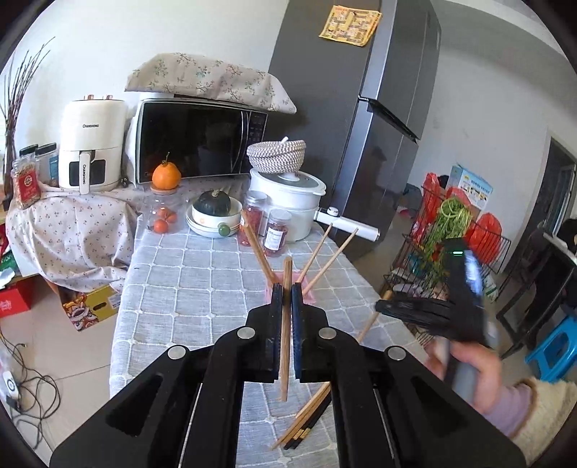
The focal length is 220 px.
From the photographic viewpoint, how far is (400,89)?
689 millimetres

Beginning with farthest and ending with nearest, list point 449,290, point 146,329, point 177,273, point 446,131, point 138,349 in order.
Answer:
point 446,131 → point 177,273 → point 146,329 → point 138,349 → point 449,290

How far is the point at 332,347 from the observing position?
6.8 centimetres

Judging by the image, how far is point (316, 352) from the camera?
7.0 centimetres

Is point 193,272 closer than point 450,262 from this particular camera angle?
No

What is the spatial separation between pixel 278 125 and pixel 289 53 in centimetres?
38.8

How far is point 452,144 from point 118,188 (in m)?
3.171

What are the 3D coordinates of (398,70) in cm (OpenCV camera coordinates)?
(43.1, -65.0, 60.9)

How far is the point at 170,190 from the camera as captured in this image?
1.726 ft

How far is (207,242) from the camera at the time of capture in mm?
583

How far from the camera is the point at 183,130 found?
1.811 ft

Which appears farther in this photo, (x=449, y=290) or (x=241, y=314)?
(x=241, y=314)

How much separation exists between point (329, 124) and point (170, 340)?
833mm

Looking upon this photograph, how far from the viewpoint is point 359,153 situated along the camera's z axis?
2.330 feet

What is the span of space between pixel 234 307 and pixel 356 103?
749 mm

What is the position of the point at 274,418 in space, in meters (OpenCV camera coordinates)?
(-0.020, 0.262, 0.237)

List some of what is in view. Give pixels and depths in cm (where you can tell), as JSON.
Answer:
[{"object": "tall grey fridge", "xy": [364, 119], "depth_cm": 66.2}, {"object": "white air fryer", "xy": [92, 144]}, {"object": "orange", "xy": [166, 175], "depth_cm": 49.5}, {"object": "woven basket", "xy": [277, 156], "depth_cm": 58.2}, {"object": "wire rack", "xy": [434, 240]}, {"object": "white rice cooker", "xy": [289, 198], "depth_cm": 58.8}]

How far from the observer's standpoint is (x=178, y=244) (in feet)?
1.768
